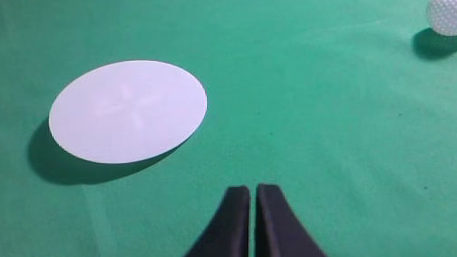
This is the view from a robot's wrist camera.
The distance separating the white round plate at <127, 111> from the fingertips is 238 millimetres.
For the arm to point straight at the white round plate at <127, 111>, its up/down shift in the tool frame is 54 millimetres down.
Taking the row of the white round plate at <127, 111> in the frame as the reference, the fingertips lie below it.
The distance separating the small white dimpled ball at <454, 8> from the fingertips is 290 millimetres.
